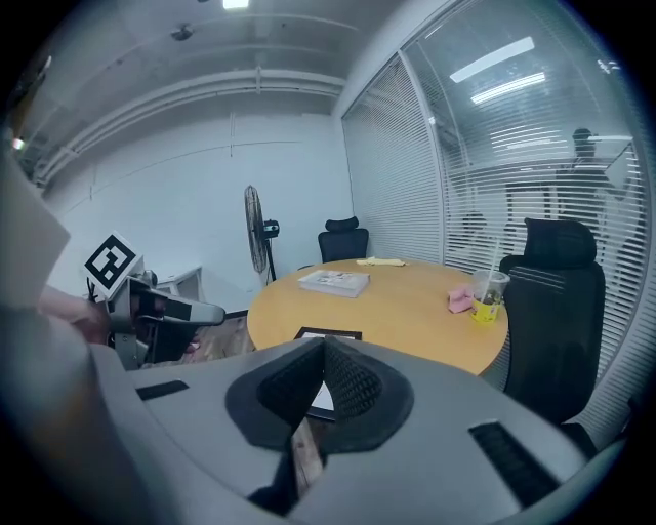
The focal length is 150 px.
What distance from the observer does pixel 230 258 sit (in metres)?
1.648

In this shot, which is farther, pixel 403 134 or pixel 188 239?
pixel 188 239

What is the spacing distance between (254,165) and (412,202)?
172.3cm

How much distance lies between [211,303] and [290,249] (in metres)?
1.216

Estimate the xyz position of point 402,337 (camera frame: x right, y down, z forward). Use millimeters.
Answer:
(172, 180, 311)

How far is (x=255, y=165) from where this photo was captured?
1.573m

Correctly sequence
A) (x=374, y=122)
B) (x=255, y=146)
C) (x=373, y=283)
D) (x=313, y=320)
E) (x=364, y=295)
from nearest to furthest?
(x=313, y=320) → (x=364, y=295) → (x=373, y=283) → (x=374, y=122) → (x=255, y=146)

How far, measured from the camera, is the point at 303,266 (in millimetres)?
1885

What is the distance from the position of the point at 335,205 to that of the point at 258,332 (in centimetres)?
172.7

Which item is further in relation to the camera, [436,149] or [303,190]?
[303,190]

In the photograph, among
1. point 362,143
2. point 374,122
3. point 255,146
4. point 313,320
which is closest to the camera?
point 313,320

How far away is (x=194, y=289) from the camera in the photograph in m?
1.522

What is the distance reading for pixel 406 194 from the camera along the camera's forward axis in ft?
3.349

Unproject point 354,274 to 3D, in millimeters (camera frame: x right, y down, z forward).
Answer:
(120, 68, 675)

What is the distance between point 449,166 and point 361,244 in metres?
0.984

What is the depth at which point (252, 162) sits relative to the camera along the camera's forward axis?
1556 millimetres

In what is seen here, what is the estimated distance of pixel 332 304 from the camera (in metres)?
0.508

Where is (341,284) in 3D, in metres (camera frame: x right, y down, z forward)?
(0.056, 0.096, 0.574)

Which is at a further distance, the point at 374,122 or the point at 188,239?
the point at 188,239

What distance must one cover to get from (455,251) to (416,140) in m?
0.772

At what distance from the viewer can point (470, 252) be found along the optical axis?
674 mm

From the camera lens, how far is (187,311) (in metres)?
0.141

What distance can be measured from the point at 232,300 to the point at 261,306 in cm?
155.9
